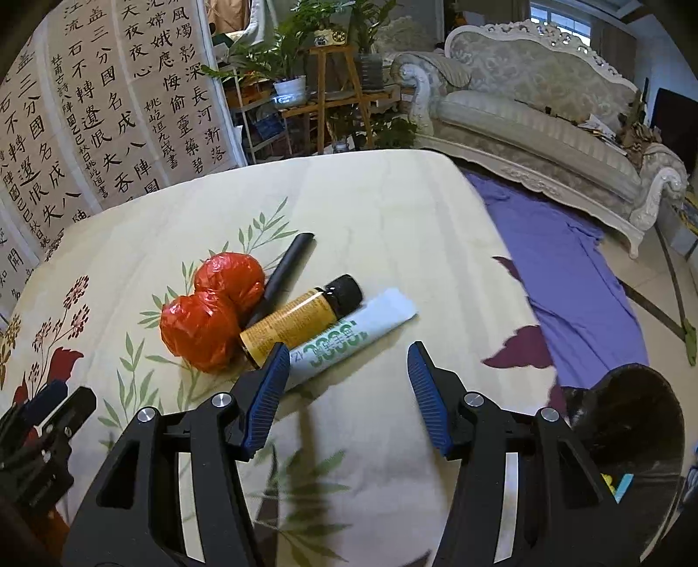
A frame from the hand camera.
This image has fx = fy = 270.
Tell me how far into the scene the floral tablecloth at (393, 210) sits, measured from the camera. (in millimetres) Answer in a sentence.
That's 216 mm.

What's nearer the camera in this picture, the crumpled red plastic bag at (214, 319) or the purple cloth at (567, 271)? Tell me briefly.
Going with the crumpled red plastic bag.

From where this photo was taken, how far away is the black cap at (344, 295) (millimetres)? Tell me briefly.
Close to 145 mm.

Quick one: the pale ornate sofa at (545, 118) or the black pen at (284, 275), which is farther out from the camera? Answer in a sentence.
The farther one is the pale ornate sofa.

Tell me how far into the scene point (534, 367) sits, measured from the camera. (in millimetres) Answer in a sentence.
It's about 119 mm away.

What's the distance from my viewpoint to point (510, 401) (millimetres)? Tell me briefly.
Roughly 110 mm from the viewpoint.

